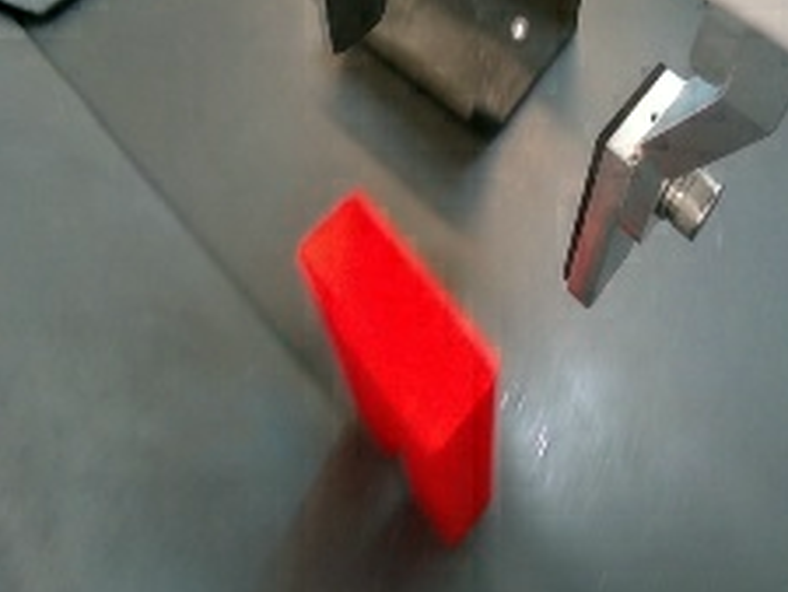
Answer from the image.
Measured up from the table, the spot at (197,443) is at 0.053 meters.
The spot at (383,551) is 0.029 meters above the table.
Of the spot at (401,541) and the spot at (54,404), the spot at (54,404) is higher.
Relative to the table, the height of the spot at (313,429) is 0.021 meters.
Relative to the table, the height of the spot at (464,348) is 0.102 meters.
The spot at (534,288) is 0.000 meters above the table.
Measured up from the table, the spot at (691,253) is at 0.000 meters.
